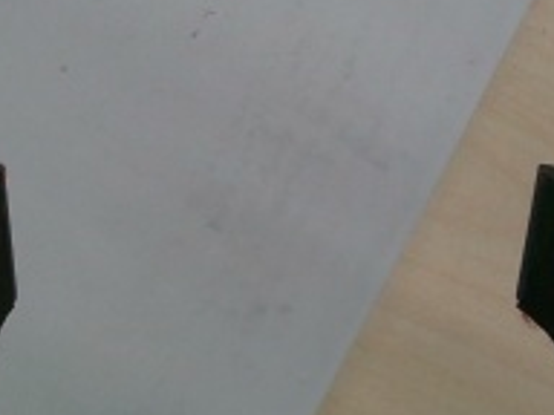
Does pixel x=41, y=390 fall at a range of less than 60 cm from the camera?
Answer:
yes
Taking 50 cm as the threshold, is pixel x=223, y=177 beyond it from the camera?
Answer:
no
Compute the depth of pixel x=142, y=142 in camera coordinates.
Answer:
around 26.5 cm
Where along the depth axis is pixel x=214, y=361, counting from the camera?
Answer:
around 25.8 cm
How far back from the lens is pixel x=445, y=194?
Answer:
around 29.1 cm
